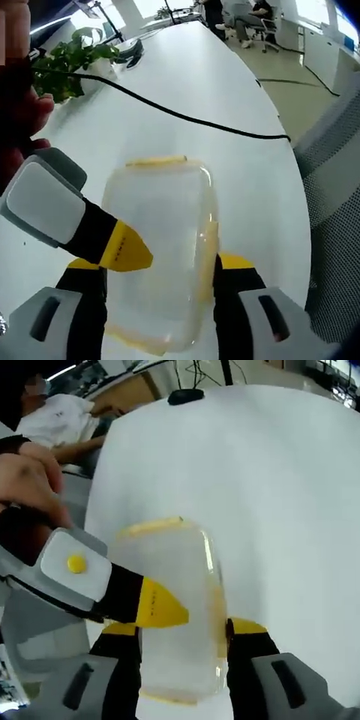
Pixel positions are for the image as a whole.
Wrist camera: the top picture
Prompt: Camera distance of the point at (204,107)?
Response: 27.8 centimetres

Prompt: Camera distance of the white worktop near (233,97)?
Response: 27.6 centimetres

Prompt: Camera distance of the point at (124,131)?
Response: 30.6 centimetres

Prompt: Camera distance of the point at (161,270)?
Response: 17.0 centimetres

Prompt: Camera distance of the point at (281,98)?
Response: 127.8 centimetres

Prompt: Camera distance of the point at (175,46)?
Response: 52.6 centimetres

